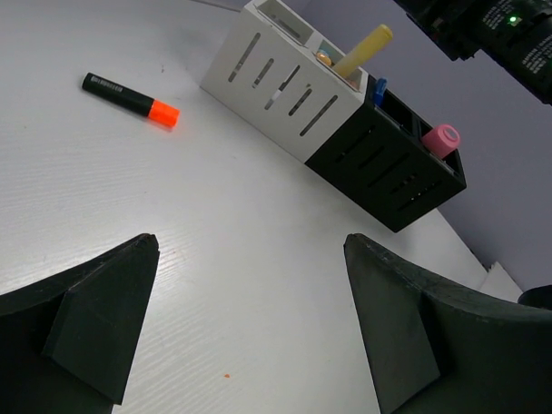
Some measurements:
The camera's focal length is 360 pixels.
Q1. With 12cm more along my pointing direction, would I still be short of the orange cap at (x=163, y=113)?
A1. yes

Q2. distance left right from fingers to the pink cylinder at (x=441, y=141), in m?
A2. 0.254m to the right

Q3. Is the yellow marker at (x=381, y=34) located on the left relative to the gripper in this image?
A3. no

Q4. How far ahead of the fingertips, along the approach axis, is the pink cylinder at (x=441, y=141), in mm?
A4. around 292mm

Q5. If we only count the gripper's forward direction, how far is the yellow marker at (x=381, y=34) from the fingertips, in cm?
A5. around 32.9cm

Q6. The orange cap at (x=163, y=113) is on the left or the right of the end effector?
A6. left

